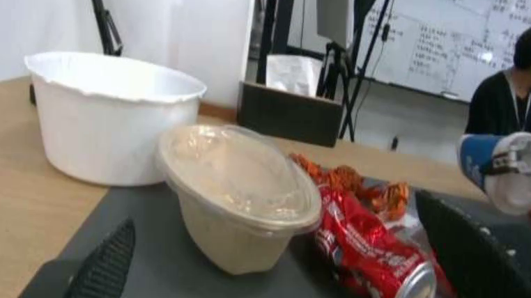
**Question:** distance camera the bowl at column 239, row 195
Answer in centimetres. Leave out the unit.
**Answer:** 27.7

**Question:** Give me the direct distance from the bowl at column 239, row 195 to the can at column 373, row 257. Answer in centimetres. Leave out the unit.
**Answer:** 12.7

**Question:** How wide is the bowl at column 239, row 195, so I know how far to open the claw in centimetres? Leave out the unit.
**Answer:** 17.2

